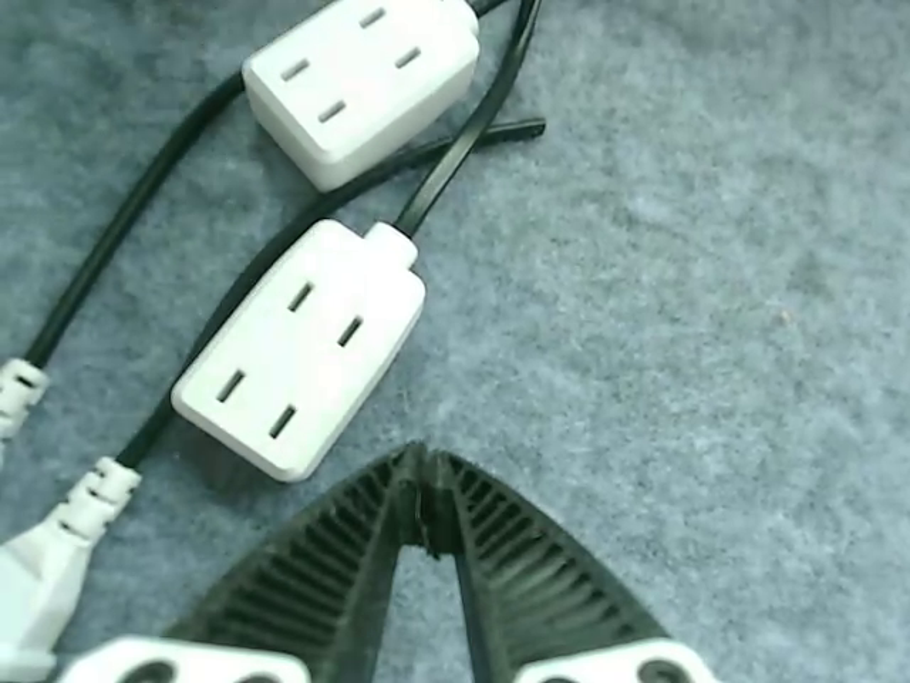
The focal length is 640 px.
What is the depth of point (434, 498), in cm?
11.2
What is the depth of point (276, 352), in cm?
12.3
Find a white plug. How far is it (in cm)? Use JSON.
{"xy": [282, 377], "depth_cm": 12.3}
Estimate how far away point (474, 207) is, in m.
0.160
